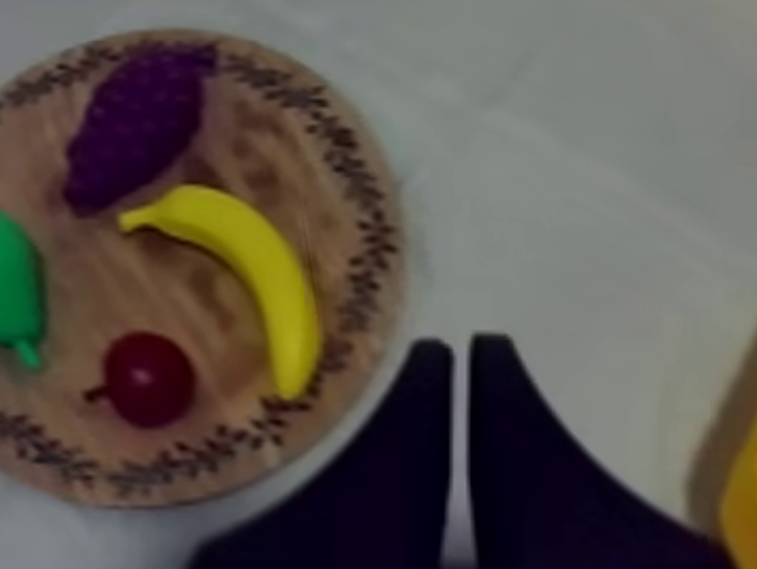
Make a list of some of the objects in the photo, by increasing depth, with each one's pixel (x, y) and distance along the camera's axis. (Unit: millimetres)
1. red toy cherry: [148, 379], 374 mm
2. yellow toy banana: [221, 223], 430 mm
3. purple toy grapes: [146, 112], 447 mm

